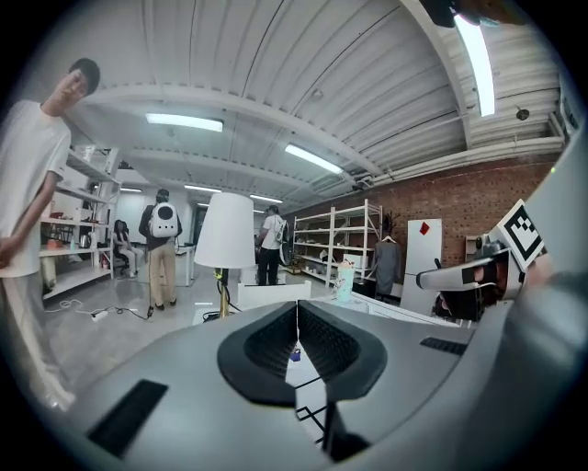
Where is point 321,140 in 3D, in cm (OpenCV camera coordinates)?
(41.2, -150.6, 196.8)

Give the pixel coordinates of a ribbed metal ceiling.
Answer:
(349,65)

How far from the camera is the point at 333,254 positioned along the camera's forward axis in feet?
12.53

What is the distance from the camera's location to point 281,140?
2.30 metres

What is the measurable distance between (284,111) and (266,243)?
2165 mm

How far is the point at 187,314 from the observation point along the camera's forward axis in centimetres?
138.3

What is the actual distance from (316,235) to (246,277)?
2.79 meters

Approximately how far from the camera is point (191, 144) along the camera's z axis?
7.341 feet

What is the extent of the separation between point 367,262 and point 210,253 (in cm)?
304.4

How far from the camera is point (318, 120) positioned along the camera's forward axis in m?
1.77

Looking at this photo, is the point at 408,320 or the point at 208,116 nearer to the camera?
the point at 408,320

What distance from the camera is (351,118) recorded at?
1.61 metres

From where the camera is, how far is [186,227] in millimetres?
4476

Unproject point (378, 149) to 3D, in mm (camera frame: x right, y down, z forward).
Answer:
(1531, -1566, 2120)

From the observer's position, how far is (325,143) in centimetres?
202.4

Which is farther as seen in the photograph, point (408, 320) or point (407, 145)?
point (407, 145)

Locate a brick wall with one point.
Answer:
(449,193)

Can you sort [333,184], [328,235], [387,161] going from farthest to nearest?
[328,235], [333,184], [387,161]

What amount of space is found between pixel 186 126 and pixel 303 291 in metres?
3.11
